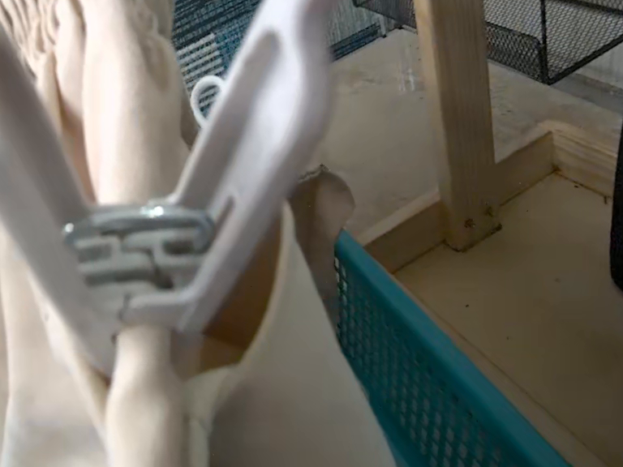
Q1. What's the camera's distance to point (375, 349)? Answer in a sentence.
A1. Point (375, 349) sits 0.440 m from the camera.

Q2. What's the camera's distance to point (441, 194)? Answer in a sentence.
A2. Point (441, 194) sits 0.531 m from the camera.

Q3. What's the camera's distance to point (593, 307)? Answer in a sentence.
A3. Point (593, 307) sits 0.499 m from the camera.

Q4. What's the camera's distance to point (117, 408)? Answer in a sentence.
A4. Point (117, 408) sits 0.074 m from the camera.

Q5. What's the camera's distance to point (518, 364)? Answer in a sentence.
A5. Point (518, 364) sits 0.475 m from the camera.

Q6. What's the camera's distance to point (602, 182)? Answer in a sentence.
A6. Point (602, 182) sits 0.567 m from the camera.

